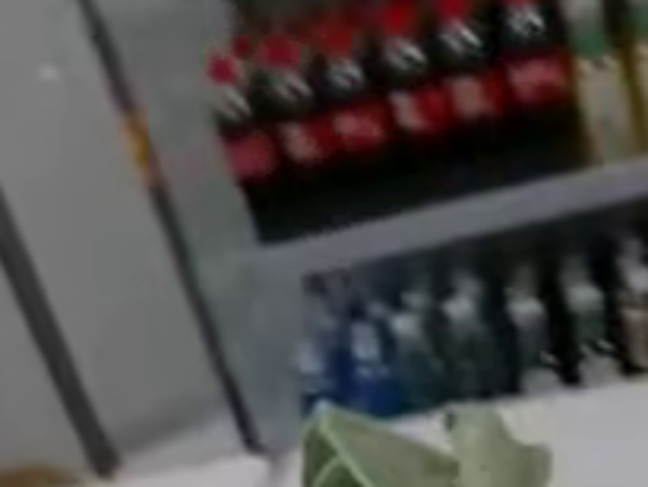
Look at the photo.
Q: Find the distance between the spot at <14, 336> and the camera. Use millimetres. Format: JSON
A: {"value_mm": 2150}
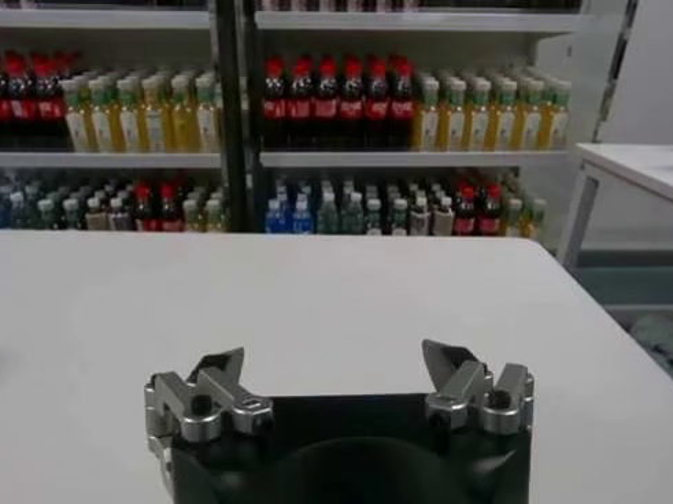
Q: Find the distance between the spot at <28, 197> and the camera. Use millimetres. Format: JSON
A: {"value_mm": 1336}
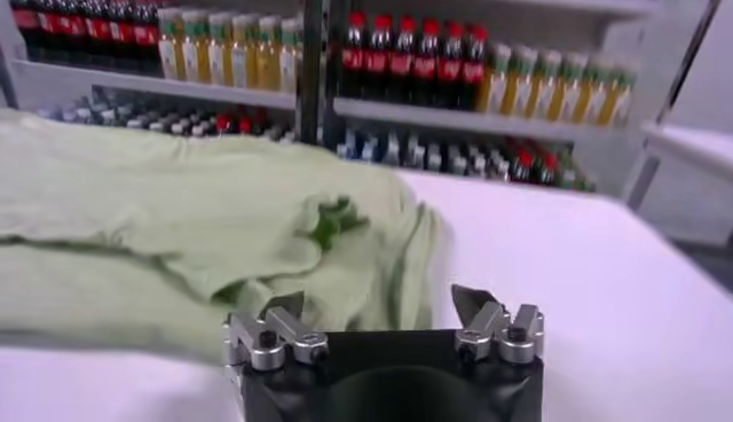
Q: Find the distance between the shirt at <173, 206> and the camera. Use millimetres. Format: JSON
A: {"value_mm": 329}
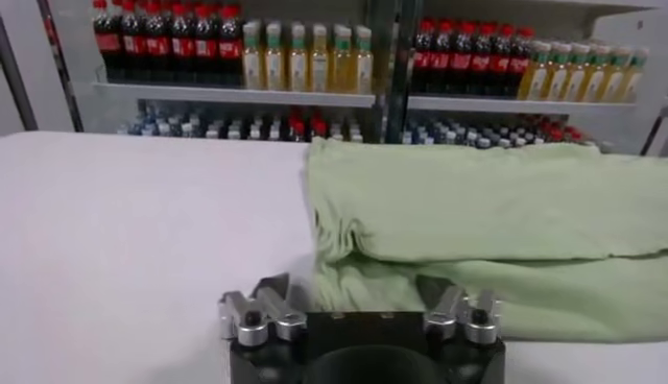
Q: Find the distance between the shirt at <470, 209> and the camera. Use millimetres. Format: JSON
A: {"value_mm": 344}
